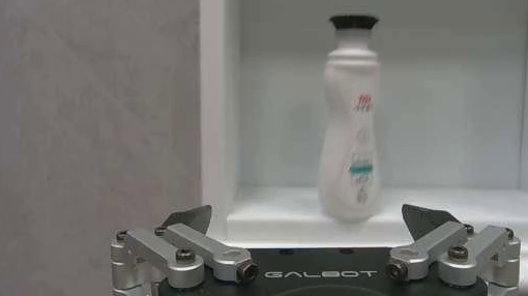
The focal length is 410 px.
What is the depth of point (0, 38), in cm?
37.5
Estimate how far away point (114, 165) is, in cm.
38.5
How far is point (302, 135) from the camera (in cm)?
38.6
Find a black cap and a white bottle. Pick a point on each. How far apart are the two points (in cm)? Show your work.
Black cap: at (352, 21), depth: about 28.2 cm
White bottle: at (350, 194), depth: about 29.4 cm
Offset across the image: about 12.2 cm
Depth offset = 29.4 - 28.2 = 1.2 cm
Straight-line distance = sqrt(offset across the image^2 + depth offset^2) = sqrt(12.2^2 + 1.2^2) = 12.3 cm
